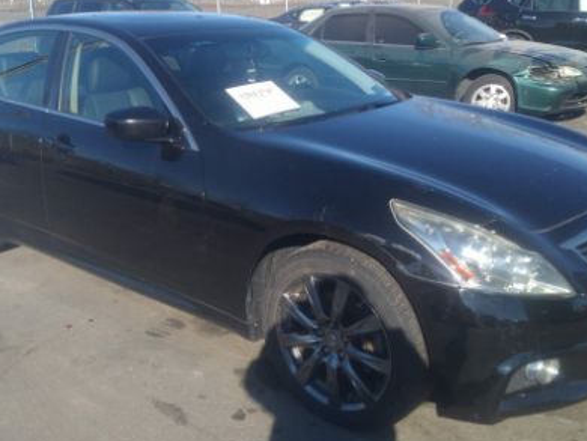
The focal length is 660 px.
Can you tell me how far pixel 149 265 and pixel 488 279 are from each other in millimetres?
1678

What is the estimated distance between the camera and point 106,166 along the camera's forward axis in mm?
3297

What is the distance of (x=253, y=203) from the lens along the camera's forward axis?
279cm

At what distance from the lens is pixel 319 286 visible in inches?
107

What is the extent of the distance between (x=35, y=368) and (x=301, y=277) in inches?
58.7

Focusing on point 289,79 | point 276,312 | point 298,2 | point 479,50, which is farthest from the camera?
point 298,2

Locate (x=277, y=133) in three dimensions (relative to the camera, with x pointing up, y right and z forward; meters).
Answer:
(0.40, -0.07, 3.02)

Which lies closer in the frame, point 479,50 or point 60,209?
point 60,209

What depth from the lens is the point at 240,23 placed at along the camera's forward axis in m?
4.02

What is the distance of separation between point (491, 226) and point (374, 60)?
641 centimetres

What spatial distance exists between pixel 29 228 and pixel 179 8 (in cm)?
892

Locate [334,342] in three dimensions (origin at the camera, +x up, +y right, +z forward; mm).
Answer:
(-494, 166, 2730)

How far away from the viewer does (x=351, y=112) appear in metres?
3.49

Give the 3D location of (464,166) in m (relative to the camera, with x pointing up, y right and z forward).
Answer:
(0.23, 0.72, 2.80)

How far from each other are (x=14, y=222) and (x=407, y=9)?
6.13m

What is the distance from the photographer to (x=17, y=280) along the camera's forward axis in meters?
4.22

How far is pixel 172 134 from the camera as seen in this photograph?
304 centimetres

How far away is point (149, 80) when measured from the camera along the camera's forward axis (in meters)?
3.22

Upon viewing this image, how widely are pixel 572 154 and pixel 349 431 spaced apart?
164 cm

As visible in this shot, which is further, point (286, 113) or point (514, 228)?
point (286, 113)

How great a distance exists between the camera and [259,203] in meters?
2.77

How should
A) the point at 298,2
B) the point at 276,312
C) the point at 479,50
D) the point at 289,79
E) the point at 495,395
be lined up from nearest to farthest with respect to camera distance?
the point at 495,395 → the point at 276,312 → the point at 289,79 → the point at 479,50 → the point at 298,2

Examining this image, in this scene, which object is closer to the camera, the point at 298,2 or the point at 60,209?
the point at 60,209
